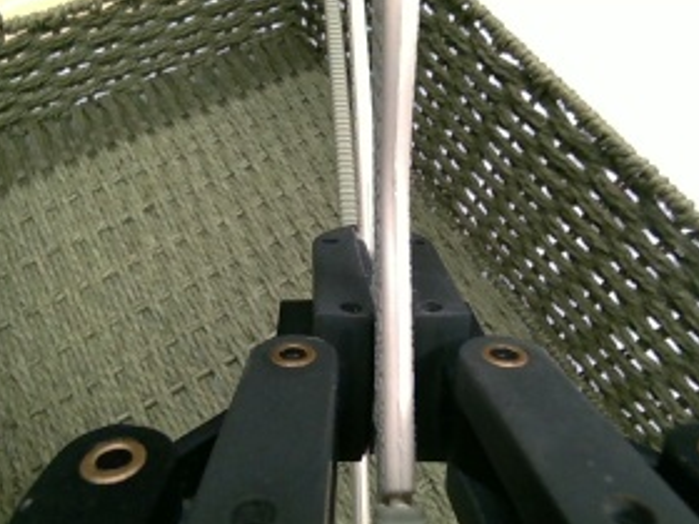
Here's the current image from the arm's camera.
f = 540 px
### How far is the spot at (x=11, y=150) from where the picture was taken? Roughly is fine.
305 mm.

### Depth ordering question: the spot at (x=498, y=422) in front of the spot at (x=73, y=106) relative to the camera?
Yes.

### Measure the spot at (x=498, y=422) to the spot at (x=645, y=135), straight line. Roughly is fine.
365 mm.

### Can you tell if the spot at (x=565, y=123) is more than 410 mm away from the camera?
No.

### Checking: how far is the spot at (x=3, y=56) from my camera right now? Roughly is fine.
276 mm.

